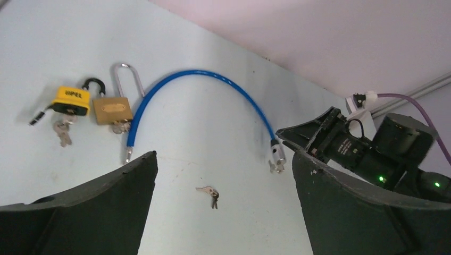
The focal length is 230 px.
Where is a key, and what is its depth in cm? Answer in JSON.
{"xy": [60, 126], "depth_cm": 35.0}
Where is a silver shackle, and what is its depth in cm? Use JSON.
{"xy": [121, 65], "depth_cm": 45.0}
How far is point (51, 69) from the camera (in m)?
0.382
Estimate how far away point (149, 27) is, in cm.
52.9
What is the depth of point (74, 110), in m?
0.355
